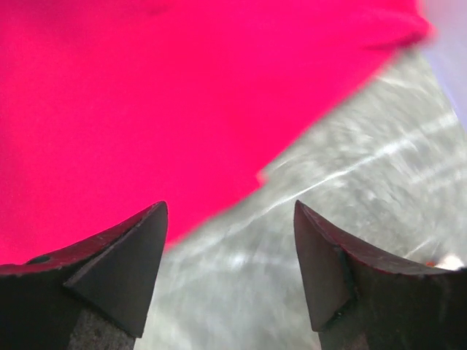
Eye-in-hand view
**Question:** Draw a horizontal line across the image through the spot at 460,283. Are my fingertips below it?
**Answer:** No.

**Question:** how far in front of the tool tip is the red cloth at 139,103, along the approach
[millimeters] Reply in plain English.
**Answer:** The approach-axis offset between the TCP and the red cloth at 139,103 is 99 millimeters.

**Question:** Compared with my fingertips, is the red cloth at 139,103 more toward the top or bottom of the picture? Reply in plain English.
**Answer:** The red cloth at 139,103 is closer to the top edge than the fingertips.

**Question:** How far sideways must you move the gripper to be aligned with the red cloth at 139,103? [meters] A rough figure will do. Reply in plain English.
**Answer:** The left/right displacement of the red cloth at 139,103 relative to the tool tip is 0.07 meters left.

